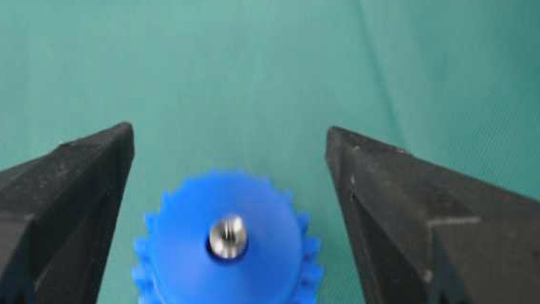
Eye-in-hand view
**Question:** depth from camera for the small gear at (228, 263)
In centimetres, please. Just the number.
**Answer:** 19.3

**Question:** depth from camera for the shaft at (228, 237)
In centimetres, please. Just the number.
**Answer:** 19.4

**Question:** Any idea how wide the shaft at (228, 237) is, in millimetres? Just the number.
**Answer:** 12

